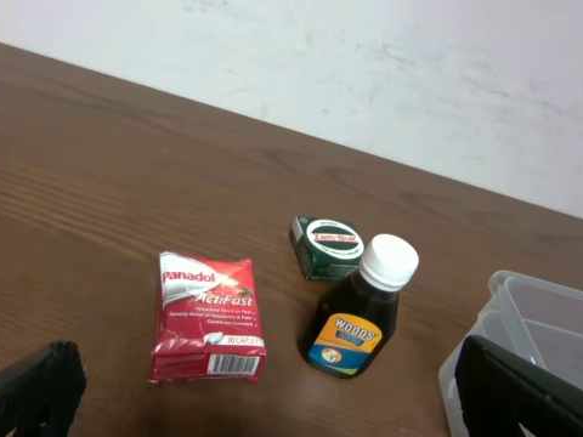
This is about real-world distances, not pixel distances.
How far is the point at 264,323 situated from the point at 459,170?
46.3 cm

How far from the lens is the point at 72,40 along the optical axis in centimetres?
58.1

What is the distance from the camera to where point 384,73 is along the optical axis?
22.31 inches

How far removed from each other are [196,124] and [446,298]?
0.39 metres

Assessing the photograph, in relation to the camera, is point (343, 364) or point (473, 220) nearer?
point (343, 364)

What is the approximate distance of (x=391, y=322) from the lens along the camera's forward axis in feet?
0.82

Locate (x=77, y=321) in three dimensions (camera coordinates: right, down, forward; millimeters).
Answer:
(-146, 70, 256)

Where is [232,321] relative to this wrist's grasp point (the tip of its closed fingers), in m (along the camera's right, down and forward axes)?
(-0.030, 0.032, 0.157)

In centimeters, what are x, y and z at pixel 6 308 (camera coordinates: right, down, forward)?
(-19.0, 6.0, 24.6)

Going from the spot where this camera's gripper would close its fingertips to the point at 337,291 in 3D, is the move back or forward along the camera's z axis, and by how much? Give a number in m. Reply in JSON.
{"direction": "forward", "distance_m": 0.163}

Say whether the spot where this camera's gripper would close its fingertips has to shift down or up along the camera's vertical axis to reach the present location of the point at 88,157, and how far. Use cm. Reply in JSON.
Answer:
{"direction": "up", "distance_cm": 10.1}

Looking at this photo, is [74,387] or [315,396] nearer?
[74,387]

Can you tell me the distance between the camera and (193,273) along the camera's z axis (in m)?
0.27

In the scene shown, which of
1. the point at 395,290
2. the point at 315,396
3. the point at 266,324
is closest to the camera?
the point at 395,290

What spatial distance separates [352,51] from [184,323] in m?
0.46

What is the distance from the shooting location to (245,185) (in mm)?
457

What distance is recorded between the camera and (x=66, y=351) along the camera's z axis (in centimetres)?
8.5

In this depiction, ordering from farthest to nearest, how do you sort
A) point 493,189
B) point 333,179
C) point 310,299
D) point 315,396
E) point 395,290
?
1. point 493,189
2. point 333,179
3. point 310,299
4. point 315,396
5. point 395,290

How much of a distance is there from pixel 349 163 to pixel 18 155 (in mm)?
415

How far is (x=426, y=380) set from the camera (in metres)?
0.31

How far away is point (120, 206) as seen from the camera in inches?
14.22

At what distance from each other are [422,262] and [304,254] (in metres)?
0.15

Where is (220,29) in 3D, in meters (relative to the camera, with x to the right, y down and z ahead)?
(-0.102, -0.270, 0.555)

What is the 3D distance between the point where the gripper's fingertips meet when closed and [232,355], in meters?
0.16

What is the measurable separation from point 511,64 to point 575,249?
267 mm

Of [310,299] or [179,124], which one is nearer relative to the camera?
[310,299]

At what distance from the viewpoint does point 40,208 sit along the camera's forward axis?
1.082 ft
